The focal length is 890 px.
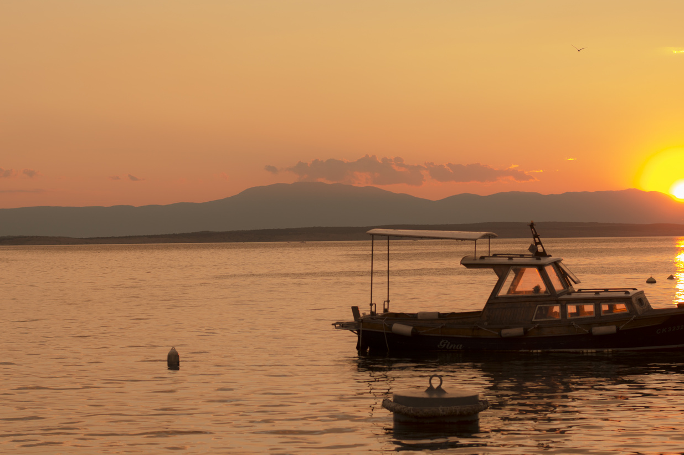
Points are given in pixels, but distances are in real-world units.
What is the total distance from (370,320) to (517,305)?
6.09 metres

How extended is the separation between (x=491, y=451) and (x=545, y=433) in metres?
2.46

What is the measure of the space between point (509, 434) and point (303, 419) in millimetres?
5482

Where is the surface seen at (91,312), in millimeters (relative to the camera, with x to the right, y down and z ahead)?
(-17804, 6068, 63936)

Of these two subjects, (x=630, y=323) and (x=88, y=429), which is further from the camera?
(x=630, y=323)

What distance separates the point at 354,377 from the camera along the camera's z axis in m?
31.2

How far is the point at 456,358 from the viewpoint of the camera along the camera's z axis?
1390 inches

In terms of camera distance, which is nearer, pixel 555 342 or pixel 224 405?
pixel 224 405

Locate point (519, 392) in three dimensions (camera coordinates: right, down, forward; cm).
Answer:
(543, 503, 2694)

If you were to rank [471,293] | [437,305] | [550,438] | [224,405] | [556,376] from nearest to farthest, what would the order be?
[550,438], [224,405], [556,376], [437,305], [471,293]

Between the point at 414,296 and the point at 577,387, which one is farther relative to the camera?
the point at 414,296

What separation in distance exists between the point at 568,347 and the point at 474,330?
3.67 m

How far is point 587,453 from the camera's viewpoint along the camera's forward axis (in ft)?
60.0

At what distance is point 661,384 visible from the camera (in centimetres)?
2781

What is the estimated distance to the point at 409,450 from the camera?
61.9 feet

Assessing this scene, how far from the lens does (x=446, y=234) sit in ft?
110

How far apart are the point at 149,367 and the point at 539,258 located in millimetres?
15710

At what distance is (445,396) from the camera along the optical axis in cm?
2057

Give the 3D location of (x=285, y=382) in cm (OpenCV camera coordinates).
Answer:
(-189, 521, 2993)

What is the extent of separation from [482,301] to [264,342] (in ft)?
94.3

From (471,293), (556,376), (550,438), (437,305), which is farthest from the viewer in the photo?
(471,293)

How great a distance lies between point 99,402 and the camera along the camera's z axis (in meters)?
26.3

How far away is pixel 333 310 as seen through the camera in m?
63.4
